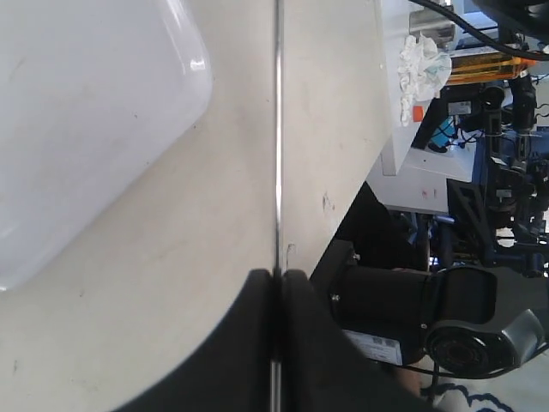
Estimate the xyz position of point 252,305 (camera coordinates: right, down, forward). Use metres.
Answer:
(-0.004, 0.026, 0.092)

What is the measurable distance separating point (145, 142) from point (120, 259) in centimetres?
6.6

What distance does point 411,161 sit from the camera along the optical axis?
1500 millimetres

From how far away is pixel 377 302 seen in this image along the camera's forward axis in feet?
1.395

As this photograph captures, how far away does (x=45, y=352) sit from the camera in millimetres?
193

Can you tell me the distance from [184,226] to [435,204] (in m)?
1.441

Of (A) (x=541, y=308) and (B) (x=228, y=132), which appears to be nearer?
(B) (x=228, y=132)

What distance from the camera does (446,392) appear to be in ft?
3.540

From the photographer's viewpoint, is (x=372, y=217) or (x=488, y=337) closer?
(x=488, y=337)

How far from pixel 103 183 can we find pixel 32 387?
0.096 metres

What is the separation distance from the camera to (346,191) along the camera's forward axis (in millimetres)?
549

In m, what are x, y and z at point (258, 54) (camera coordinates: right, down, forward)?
(-0.012, -0.112, 0.358)

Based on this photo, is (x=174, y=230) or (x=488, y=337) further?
(x=488, y=337)

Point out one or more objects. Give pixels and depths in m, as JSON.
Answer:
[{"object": "rod", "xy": [278, 129], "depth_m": 0.388}]

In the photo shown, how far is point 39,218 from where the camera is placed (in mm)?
187

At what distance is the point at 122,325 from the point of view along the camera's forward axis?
231mm

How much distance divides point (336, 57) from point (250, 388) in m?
0.498

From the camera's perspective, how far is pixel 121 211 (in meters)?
0.230
